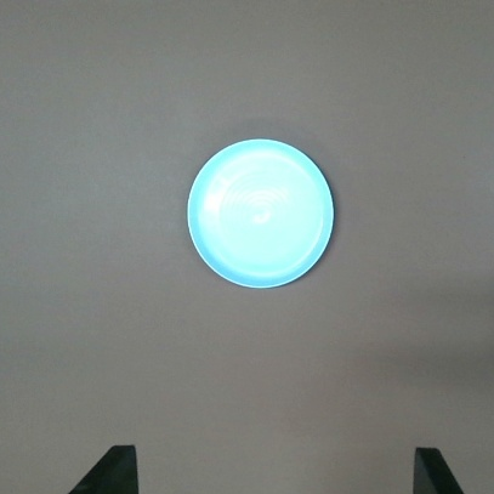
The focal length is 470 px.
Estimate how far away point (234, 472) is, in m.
0.66
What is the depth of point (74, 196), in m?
0.62
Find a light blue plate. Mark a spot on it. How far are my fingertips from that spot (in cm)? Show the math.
Where the fingertips would meet: pixel (275, 474), depth ~ 16.4 cm
Light blue plate: pixel (259, 205), depth ~ 60.1 cm
Ahead = object depth - fingertip depth = 60.1 - 16.4 = 43.7 cm
Right of the fingertips ~ -4.8 cm
Down from the fingertips ~ -17.8 cm
Distance = sqrt(ahead**2 + right**2 + down**2) = sqrt(43.7**2 + (-4.8)**2 + (-17.8)**2) = 47.4 cm
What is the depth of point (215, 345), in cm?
63.8
